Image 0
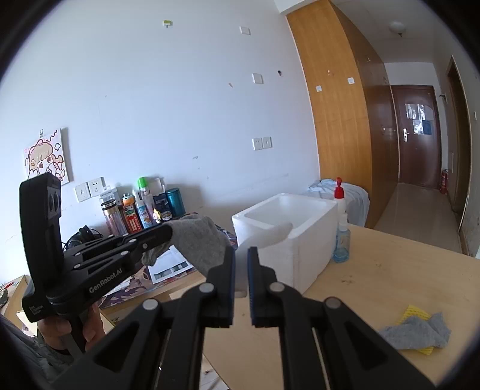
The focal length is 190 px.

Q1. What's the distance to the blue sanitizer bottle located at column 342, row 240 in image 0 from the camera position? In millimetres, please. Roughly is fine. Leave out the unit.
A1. 392

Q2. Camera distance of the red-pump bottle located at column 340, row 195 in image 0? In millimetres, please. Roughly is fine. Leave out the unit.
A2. 421

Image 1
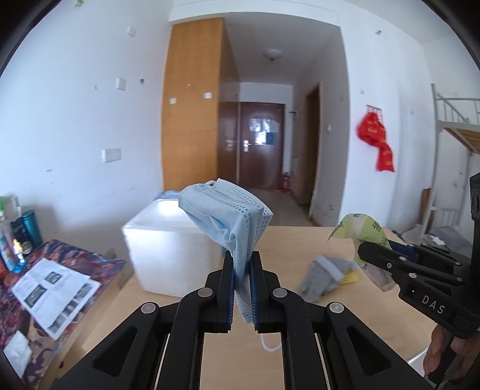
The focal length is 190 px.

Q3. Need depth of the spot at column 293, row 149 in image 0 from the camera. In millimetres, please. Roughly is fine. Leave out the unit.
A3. 1492

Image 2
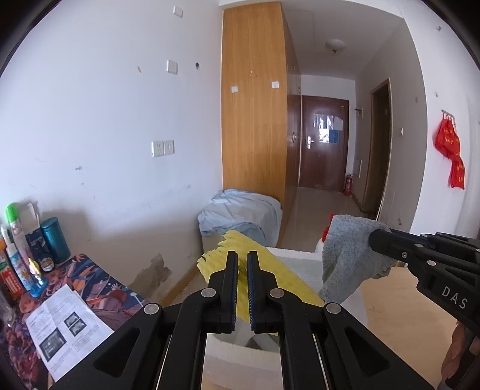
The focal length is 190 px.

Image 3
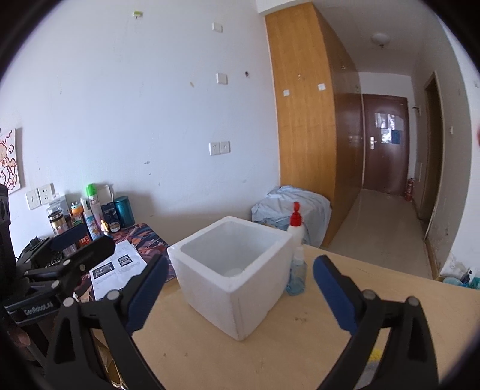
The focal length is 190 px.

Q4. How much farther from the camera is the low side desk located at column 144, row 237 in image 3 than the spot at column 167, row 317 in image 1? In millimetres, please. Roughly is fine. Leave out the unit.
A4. 624

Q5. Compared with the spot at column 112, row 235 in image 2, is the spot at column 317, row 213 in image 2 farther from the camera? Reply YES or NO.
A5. YES

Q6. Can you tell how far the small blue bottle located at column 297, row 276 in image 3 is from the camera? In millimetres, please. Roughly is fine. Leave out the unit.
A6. 367

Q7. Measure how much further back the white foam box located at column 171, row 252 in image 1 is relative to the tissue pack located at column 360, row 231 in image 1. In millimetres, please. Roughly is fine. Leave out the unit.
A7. 157

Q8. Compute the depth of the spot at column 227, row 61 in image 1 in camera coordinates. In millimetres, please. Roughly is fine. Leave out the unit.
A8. 1719

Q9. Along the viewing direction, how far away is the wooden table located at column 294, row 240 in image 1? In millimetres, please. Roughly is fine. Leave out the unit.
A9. 589

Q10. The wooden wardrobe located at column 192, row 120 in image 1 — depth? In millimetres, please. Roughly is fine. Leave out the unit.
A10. 1582

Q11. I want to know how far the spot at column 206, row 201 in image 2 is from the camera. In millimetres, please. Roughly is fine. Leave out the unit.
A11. 1519

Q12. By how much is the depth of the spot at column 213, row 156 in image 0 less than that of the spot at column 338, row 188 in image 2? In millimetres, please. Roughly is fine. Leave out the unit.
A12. 2504

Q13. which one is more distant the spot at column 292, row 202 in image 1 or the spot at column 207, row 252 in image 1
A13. spot at column 292, row 202 in image 1

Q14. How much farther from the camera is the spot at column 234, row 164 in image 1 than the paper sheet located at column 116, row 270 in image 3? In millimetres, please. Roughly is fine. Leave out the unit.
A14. 2913

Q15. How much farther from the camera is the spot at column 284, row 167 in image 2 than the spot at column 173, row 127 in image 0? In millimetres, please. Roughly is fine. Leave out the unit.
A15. 572

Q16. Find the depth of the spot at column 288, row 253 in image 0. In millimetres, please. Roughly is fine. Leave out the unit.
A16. 294

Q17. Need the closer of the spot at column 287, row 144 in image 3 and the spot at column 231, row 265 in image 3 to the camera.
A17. spot at column 231, row 265 in image 3

